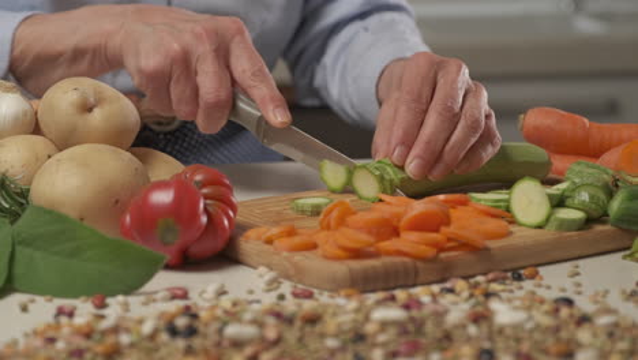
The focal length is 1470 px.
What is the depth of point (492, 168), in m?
1.508
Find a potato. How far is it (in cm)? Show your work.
Pixel: (90, 184)
Endpoints: (32, 186), (147, 182)
Span in pixels = √((147 - 32)² + (186 - 182)²) = 115 px
Actual span ≈ 9.7 cm
Depth = focal length · actual span / span in pixels = 1470 · 9.7 / 115 = 124.0 cm
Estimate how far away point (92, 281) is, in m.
1.132
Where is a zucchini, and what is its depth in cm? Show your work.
Pixel: (488, 172)
Endpoints: (401, 190), (548, 157)
Span in pixels = √((548 - 401)² + (190 - 157)²) = 151 px
Actual span ≈ 15.5 cm
Depth = focal length · actual span / span in pixels = 1470 · 15.5 / 151 = 150.9 cm
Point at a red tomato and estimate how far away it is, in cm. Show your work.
Pixel: (214, 209)
Endpoints: (210, 168), (214, 254)
Span in pixels = √((214 - 210)² + (254 - 168)²) = 86 px
Actual span ≈ 7.3 cm
Depth = focal length · actual span / span in pixels = 1470 · 7.3 / 86 = 124.8 cm
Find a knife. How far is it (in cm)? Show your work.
Pixel: (282, 137)
Endpoints: (138, 107), (402, 194)
Span in pixels = √((402 - 138)² + (194 - 107)²) = 278 px
Actual span ≈ 27.2 cm
Depth = focal length · actual span / span in pixels = 1470 · 27.2 / 278 = 143.8 cm
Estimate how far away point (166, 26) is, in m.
1.419
